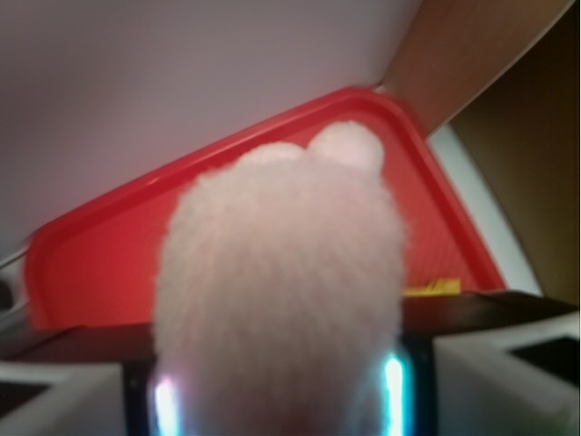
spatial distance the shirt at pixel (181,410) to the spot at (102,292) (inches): not found
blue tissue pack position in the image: blue tissue pack not found
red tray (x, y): (101,263)
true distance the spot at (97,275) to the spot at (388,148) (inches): 11.7
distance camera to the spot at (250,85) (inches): 8.9
